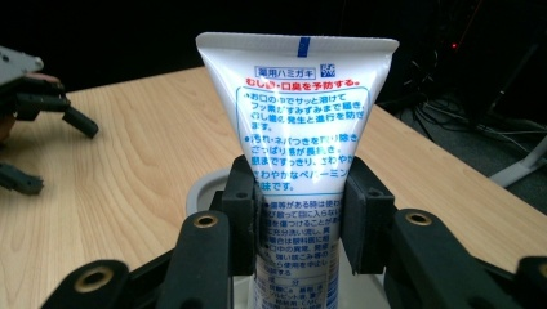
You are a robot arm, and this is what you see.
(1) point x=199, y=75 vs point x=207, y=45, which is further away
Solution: point x=199, y=75
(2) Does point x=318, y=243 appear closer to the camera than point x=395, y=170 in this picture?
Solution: Yes
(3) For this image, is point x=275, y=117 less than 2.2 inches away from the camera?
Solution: No
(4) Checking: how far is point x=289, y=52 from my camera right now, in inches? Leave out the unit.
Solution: 3.1
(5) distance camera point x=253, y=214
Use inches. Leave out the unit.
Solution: 2.9
